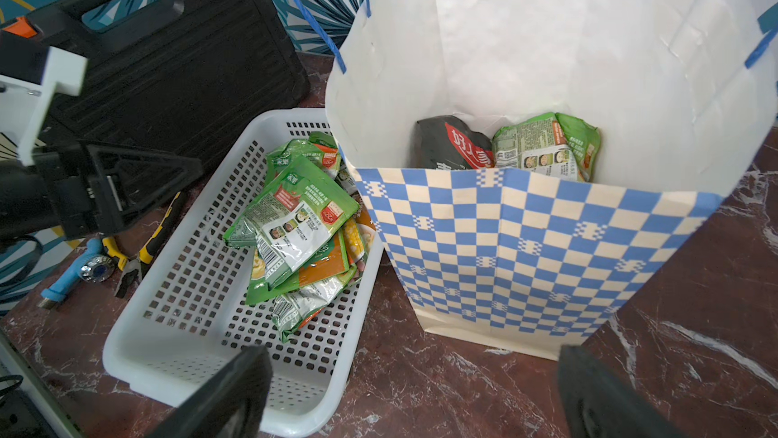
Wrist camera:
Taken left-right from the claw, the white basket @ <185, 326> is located 29.3 cm to the left.
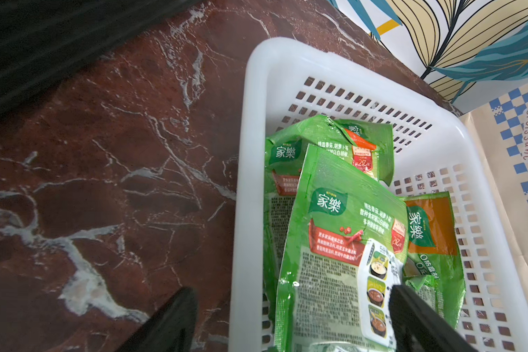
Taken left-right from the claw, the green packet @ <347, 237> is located 3.9 cm to the right.
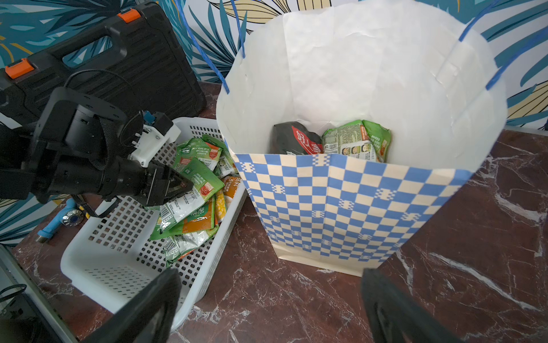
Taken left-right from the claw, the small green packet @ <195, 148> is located 18.6 cm to the left.
